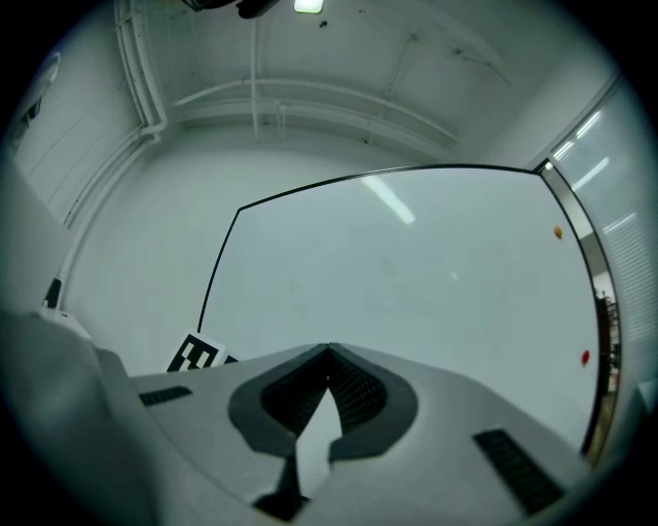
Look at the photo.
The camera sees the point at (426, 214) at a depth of 32 cm.
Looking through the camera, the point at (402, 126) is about 151 cm away.
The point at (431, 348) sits 22 cm from the camera.
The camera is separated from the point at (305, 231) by 42 cm.
